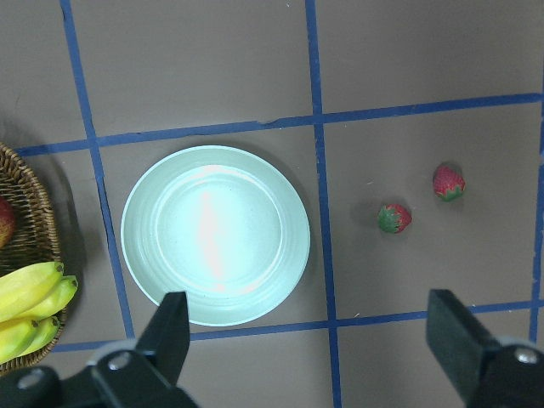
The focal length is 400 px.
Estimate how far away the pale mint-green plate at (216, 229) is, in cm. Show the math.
Actual size ≈ 19.8 cm
Edges: (130, 192), (300, 277)
Size in the image = sqrt((300 - 130)^2 + (277 - 192)^2) = 190 px
Depth = focal length * actual size / size in the image = 400 * 19.8 / 190 = 41.7 cm
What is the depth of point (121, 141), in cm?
41.8
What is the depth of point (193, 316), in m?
0.439
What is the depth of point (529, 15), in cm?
39.4
